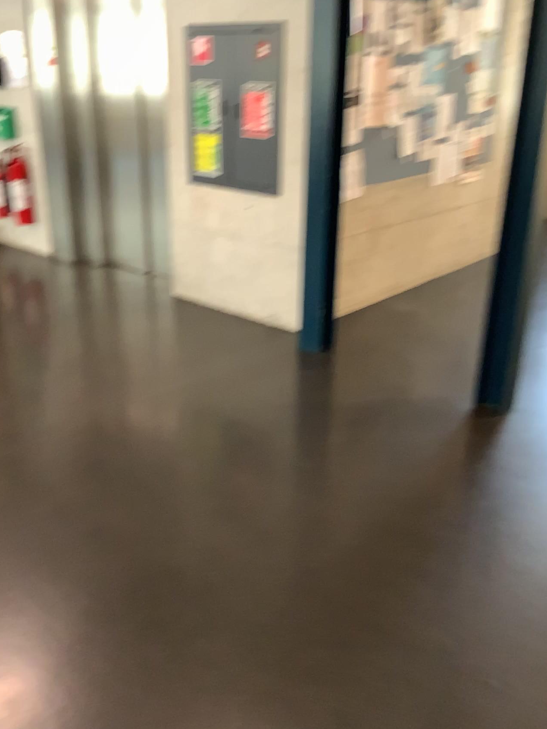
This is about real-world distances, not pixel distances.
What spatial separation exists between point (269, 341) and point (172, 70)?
194 centimetres

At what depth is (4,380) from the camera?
3.61 meters

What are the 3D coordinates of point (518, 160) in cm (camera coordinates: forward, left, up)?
(306, -110, 91)

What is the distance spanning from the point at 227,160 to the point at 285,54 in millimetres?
786

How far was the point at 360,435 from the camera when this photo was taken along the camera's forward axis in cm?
314

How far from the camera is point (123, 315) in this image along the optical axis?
4.62m

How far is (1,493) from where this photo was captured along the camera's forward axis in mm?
2661

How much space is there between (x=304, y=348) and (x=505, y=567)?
1.95m

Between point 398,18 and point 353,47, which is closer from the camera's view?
point 353,47

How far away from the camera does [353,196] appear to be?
172 inches

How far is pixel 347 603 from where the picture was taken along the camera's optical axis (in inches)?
85.4

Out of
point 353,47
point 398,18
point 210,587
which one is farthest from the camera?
point 398,18

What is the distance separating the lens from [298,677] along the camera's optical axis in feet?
6.24

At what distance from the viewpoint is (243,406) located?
340 centimetres

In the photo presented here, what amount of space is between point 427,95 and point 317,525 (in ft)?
11.7

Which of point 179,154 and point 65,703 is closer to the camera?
point 65,703

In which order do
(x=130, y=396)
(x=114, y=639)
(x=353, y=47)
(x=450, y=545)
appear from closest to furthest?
(x=114, y=639)
(x=450, y=545)
(x=130, y=396)
(x=353, y=47)

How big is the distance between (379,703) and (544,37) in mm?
2634

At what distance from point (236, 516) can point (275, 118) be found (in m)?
2.49

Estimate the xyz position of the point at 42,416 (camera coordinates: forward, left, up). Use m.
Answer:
(3.26, 1.08, -0.24)

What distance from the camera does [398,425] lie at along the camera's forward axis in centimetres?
323

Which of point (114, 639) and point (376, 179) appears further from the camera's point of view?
point (376, 179)

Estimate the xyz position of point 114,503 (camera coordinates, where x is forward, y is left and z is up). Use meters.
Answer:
(2.63, 0.60, -0.52)
